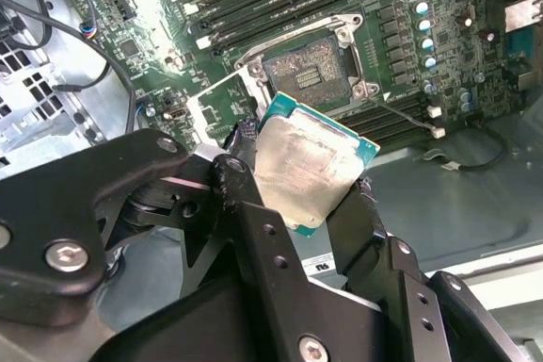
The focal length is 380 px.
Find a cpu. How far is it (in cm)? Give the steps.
Pixel: (310, 170)
Edge pixels: (256, 142), (346, 193)
Apparent span = √((346 - 256)² + (193 - 142)²) = 103 px
True span ≈ 3.9 cm
Distance = focal length · true span / apparent span = 380 · 3.9 / 103 = 14.4 cm
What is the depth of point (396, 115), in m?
0.31
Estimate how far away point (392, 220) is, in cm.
27.5
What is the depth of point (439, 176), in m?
0.29
